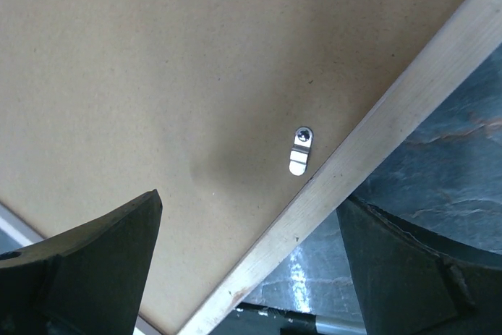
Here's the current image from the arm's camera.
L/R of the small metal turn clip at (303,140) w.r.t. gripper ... Right.
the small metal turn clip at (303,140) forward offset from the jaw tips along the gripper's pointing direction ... 0.018 m.
